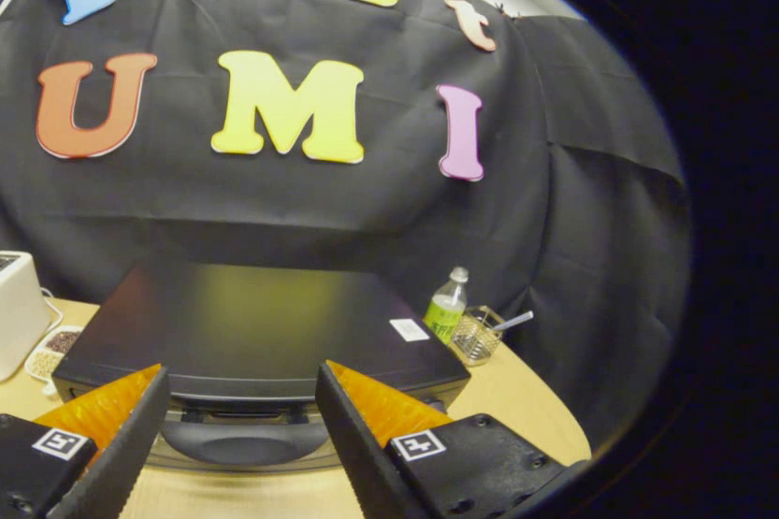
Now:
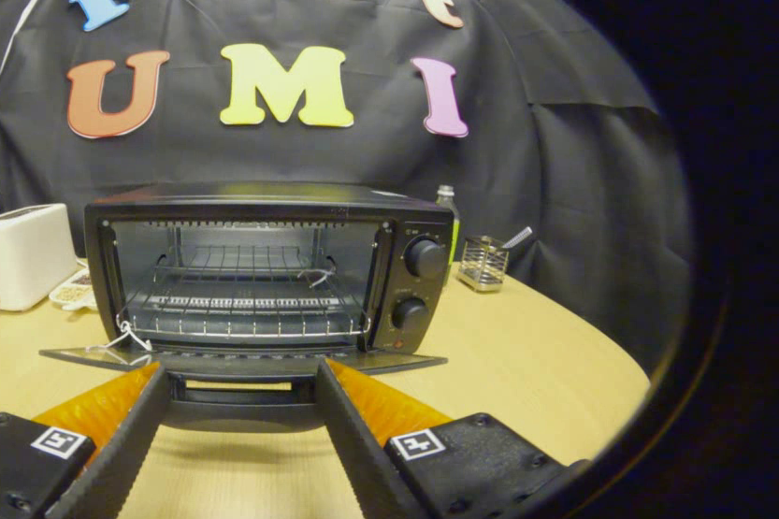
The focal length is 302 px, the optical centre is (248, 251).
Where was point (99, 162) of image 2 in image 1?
[71, 187]
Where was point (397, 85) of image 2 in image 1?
[417, 116]
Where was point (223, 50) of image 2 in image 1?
[222, 58]
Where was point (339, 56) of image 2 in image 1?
[357, 75]
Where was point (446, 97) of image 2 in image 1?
[467, 134]
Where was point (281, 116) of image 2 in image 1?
[283, 146]
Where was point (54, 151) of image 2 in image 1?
[22, 170]
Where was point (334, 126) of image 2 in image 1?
[340, 162]
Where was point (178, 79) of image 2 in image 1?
[165, 91]
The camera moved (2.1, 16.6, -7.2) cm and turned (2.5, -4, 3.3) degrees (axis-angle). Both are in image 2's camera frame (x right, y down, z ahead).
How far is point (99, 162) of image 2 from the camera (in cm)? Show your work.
Match in image 1: (71, 187)
Lens distortion: too large to triangulate
Depth by eye ≈ 78.3 cm
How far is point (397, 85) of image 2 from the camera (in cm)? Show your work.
Match in image 1: (417, 116)
Lens distortion: too large to triangulate
Depth by eye ≈ 70.7 cm
